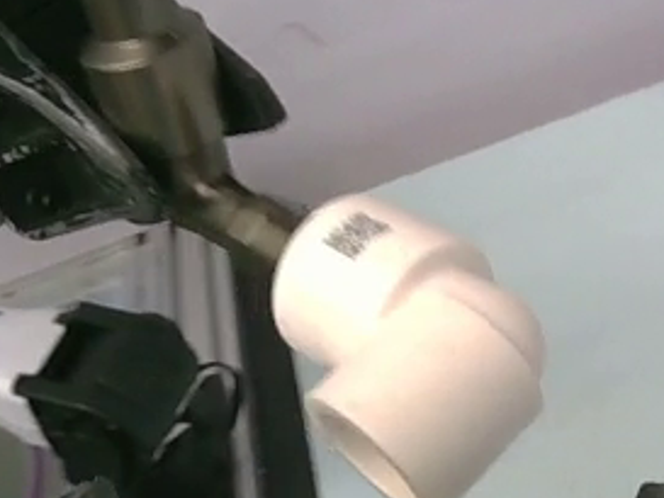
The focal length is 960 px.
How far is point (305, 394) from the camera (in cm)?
63.3
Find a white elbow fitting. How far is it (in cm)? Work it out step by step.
Position in the image: (390, 302)
Endpoints: (290, 241), (507, 443)
Span in the image = sqrt((507 - 290)^2 + (443 - 241)^2) = 296 px
Physical span ≈ 6.0 cm
Depth = focal length * physical span / span in the image = 960 * 6.0 / 296 = 19.5 cm
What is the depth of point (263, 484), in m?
0.594
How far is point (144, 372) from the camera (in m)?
0.500
